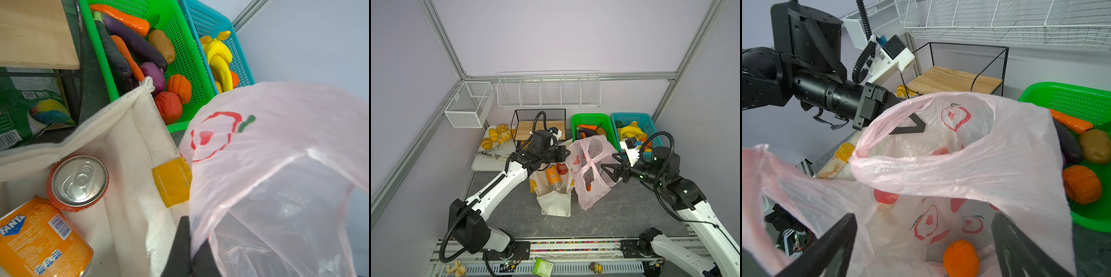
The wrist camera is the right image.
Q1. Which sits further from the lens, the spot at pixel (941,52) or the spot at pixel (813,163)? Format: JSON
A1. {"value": "spot at pixel (813,163)"}

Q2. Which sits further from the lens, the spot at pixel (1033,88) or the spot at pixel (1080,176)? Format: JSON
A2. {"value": "spot at pixel (1033,88)"}

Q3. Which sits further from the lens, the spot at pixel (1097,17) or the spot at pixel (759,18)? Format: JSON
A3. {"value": "spot at pixel (759,18)"}

